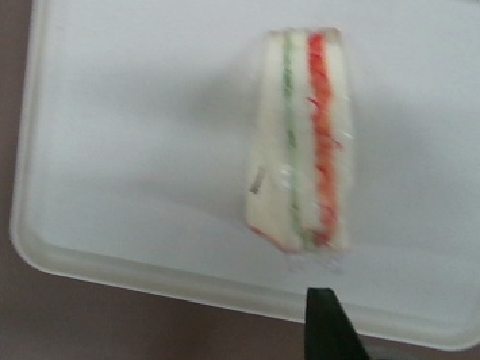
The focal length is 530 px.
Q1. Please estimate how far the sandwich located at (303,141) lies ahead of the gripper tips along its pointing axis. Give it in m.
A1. 0.192 m along the approach axis.

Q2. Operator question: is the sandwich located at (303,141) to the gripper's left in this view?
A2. no

